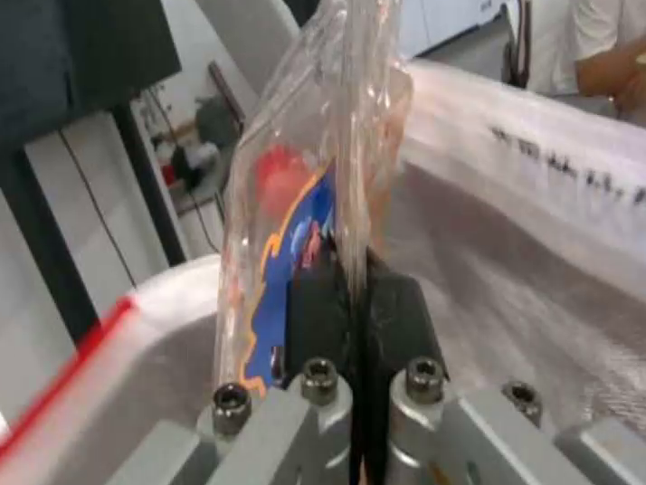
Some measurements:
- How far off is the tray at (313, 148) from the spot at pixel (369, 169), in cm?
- 2.2 centimetres
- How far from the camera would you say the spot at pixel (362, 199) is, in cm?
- 13.2 centimetres
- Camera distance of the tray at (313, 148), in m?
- 0.149 metres
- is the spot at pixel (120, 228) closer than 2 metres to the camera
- Yes
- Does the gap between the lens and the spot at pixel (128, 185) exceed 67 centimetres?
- Yes
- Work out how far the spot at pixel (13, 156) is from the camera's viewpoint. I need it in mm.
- 679 millimetres
